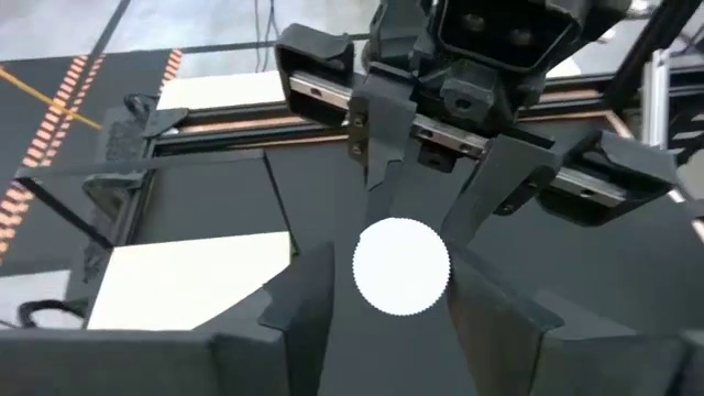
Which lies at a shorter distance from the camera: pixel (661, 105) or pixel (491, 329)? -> pixel (491, 329)
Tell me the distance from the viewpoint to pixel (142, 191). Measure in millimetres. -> 477
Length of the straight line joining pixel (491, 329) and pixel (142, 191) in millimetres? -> 513
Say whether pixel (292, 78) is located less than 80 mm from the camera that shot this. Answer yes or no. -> no
